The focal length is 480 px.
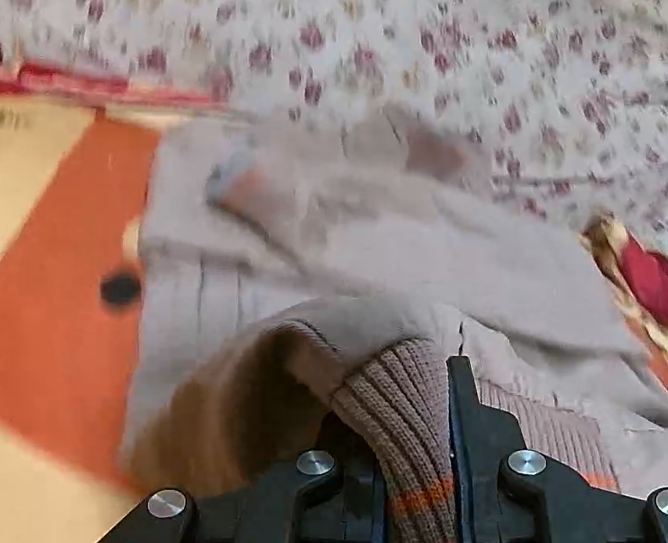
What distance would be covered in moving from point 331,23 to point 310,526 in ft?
1.643

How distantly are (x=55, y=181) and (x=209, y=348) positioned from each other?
0.196 metres

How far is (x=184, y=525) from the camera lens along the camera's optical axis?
0.067 metres

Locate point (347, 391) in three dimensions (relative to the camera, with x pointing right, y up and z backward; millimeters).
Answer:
(2, -23, -90)

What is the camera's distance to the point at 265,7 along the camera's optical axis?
450mm

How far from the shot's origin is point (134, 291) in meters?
0.285

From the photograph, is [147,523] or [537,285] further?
[537,285]

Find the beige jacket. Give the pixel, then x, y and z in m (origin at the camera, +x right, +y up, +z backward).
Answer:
[391, 246], at (0.044, 0.019, -0.368)

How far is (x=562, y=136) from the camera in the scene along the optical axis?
55.8cm

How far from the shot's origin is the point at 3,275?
0.252 meters

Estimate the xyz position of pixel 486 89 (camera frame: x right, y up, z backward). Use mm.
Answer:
(175, 217, -523)

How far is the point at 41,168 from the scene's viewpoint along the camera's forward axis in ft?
1.078

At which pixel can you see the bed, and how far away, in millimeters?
(344, 4), 467 millimeters

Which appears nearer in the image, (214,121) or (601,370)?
(601,370)

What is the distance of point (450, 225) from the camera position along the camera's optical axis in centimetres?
42.6

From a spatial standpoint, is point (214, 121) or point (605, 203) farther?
point (605, 203)

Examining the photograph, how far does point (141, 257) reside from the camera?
28.9 centimetres

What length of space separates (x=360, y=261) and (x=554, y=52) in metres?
0.433

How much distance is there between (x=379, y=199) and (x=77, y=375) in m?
0.278
